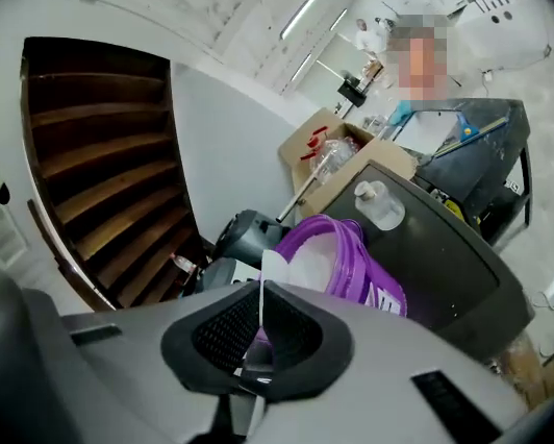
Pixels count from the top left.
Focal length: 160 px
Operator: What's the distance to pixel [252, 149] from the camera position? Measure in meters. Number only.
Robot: 1.33
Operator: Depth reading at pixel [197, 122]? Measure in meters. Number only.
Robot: 1.20
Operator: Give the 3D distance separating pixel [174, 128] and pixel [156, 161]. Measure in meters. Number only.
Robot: 0.36
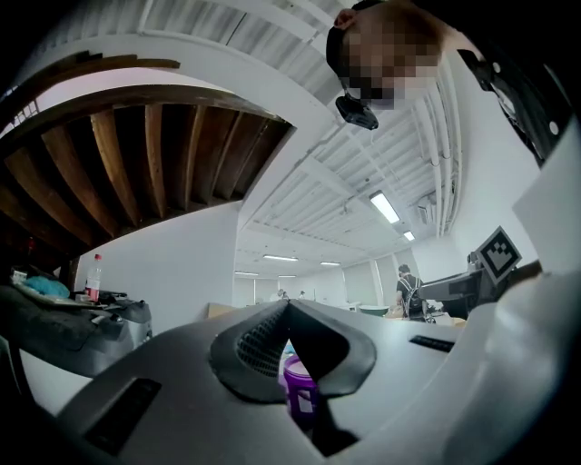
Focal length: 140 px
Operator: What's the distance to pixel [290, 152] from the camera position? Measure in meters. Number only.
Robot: 1.14
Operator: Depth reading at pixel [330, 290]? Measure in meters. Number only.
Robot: 5.20
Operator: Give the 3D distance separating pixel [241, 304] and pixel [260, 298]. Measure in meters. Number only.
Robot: 0.85
